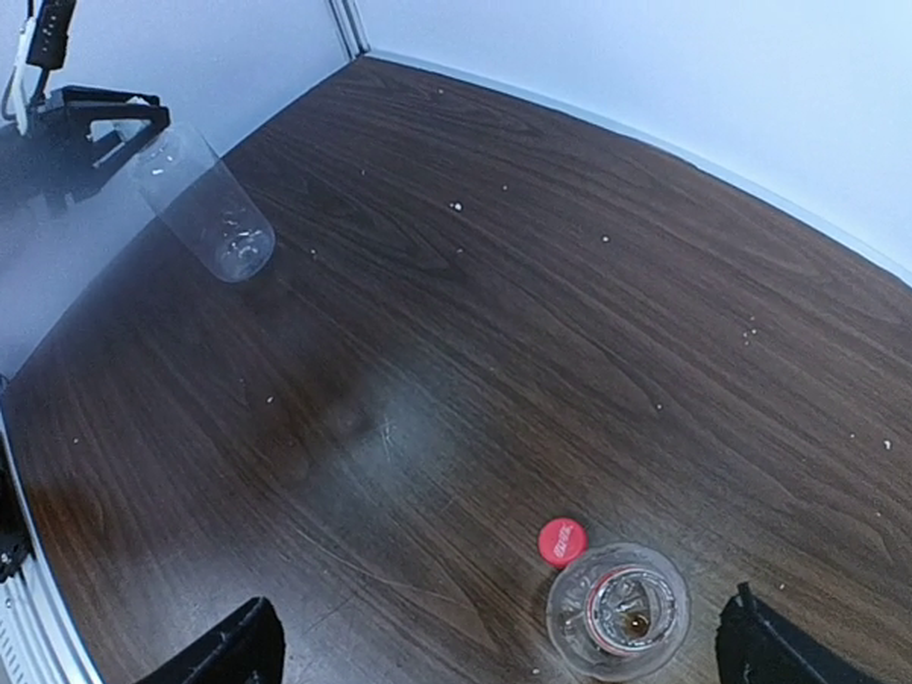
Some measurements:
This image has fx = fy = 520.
If the red cap at (x=562, y=537) is struck on the side facing toward the shorter bottle at (x=184, y=181), which way does it get knocked from the camera's view, right or left?
(1) left
(2) right
2
During a right-to-left gripper sweep in the camera's view, is the shorter bottle at (x=184, y=181) reached before or after the gripper's present spot?
(1) after
(2) before
1
